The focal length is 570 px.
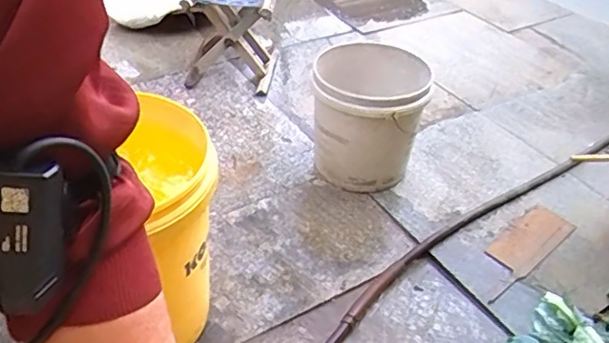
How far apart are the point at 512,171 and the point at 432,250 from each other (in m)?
0.363

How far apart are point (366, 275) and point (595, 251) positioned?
520mm

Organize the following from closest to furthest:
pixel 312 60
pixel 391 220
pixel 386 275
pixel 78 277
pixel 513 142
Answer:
pixel 78 277, pixel 386 275, pixel 391 220, pixel 513 142, pixel 312 60

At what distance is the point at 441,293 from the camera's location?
3.722 feet

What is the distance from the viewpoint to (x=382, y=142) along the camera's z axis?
47.17 inches

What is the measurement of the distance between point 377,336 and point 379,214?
0.306 meters

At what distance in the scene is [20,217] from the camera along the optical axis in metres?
0.250

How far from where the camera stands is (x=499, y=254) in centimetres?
121.5

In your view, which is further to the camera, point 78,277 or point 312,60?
point 312,60

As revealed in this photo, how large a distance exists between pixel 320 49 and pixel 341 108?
594 mm

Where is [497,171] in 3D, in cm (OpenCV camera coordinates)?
(47.9, 0.1, 141.7)

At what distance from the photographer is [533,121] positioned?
160.3cm

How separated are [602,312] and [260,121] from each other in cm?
89.1

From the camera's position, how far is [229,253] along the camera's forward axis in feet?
3.761

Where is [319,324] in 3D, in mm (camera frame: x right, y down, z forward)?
(28, 282, 1056)

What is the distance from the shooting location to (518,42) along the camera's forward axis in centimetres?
192.7

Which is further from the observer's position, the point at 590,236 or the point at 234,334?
the point at 590,236

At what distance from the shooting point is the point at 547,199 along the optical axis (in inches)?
54.19

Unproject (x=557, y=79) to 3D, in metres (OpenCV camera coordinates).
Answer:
(0.862, -0.313, 1.949)

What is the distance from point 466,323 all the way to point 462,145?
0.541 metres

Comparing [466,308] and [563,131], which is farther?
[563,131]

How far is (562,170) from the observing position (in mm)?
1406

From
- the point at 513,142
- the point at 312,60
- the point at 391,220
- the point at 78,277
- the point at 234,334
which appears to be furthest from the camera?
the point at 312,60
